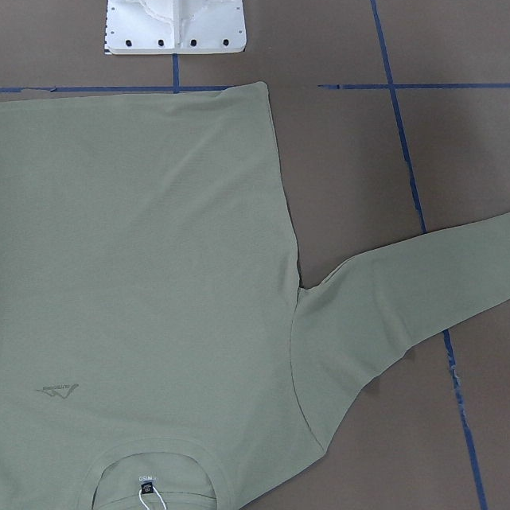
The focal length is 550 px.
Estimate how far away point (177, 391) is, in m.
0.777
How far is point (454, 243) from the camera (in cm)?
89.0
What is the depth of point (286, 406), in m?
0.775
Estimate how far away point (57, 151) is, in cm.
93.2
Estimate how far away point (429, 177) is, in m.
0.944
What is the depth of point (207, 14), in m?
1.060
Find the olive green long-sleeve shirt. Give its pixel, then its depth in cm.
(141, 317), 81.6 cm
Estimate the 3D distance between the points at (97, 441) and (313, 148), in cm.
58.3
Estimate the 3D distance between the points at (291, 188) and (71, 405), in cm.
47.9
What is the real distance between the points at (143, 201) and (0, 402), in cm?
36.2
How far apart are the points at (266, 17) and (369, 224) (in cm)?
47.0
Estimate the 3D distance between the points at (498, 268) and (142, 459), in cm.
61.9
